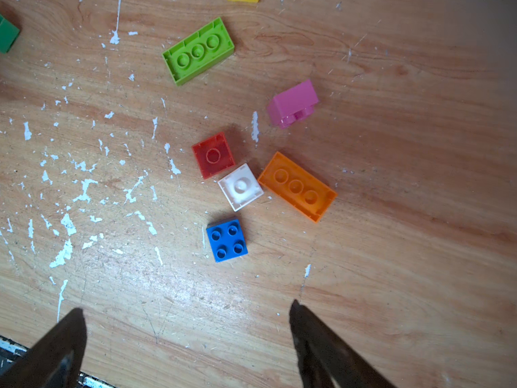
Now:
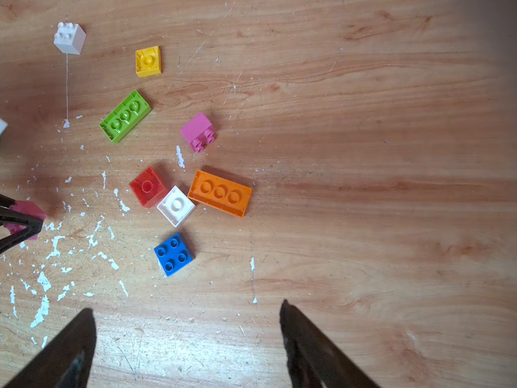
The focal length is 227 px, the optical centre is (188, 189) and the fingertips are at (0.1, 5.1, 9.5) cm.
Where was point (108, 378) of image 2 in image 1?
[129, 334]
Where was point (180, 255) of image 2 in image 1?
[236, 245]
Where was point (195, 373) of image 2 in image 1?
[219, 353]
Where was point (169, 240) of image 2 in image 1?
[228, 225]
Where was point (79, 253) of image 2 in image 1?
[113, 206]
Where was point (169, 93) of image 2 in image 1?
[260, 36]
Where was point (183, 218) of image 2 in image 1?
[245, 203]
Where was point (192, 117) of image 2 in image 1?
[287, 81]
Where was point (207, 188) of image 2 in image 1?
[283, 177]
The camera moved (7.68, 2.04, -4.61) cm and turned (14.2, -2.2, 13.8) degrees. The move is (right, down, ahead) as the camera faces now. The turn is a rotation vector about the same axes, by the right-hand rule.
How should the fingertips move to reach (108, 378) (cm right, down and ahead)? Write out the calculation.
Match in image 1: (129, 334)
Lens distortion: small
Corrected for the turn = (129, 334) rotated by (-14.2, 2.2, -13.8) degrees = (178, 441)
Disparity in x = 178 - 108 = 70 px
Pixels from centre = 178 - 188 = -10 px
Depth = (focal length * move right - pixels from centre * move ahead) / disparity = (227 * 7.68 - (-10) * (-4.61)) / 70 = (1743.36 - 46.1) / 70 = 1697.26 / 70 = 24.2 cm
Right of the camera: about -8.5 cm
Down from the camera: about 18.8 cm
From the fingertips = (right, down, depth) - fingertips = (-8.5, 18.8, 24.2) - (0.1, 5.1, 9.5) = (-8.6, 13.7, 14.7) cm
Between the fingers? no
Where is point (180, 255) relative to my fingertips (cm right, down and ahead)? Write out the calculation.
Match in image 1: (236, 245)
Lens distortion: small
Corrected for the turn = (236, 245) rotated by (-14.2, 2.2, -13.8) degrees = (271, 294)
Disparity in x = 271 - 180 = 91 px
Pixels from centre = 271 - 188 = 83 px
Depth = (focal length * move right - pixels from centre * move ahead) / disparity = (227 * 7.68 - 83 * (-4.61)) / 91 = (1743.36 - (-382.63)) / 91 = 2125.99 / 91 = 23.4 cm
Right of the camera: about -0.9 cm
Down from the camera: about 6.4 cm
From the fingertips = (right, down, depth) - fingertips = (-0.9, 6.4, 23.4) - (0.1, 5.1, 9.5) = (-1.0, 1.3, 13.9) cm
Between the fingers? no
